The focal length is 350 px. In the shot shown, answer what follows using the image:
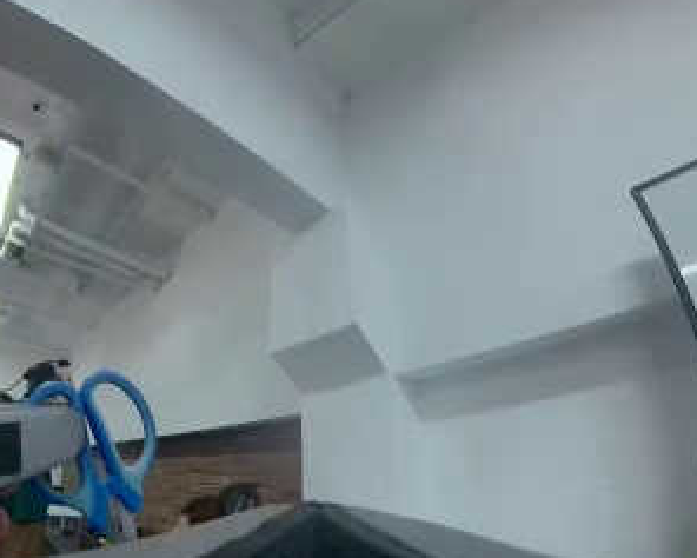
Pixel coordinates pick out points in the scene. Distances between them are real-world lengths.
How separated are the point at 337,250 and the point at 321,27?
124.2 centimetres

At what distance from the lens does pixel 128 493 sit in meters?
0.137

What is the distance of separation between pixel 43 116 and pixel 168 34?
70.03 inches

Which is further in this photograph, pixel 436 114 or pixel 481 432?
pixel 436 114

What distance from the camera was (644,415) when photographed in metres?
0.768

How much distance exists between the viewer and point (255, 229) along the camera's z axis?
7.141ft

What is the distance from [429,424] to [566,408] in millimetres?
449

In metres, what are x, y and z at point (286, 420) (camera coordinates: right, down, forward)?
(-0.276, 0.626, 1.476)

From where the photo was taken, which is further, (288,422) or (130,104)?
(288,422)

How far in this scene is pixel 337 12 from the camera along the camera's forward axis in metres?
1.585

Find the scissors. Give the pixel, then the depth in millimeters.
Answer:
[102, 436], 139 millimeters

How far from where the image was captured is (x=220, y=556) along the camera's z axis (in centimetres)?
6.4

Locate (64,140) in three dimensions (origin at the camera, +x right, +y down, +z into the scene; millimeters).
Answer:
(-1812, -963, 1881)

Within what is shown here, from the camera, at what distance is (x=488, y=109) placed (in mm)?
1335

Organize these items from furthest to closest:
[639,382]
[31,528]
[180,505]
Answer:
[180,505]
[31,528]
[639,382]

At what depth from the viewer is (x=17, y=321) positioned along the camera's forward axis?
12.344 ft

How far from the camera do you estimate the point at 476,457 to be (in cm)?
100.1

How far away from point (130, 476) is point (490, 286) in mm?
1063
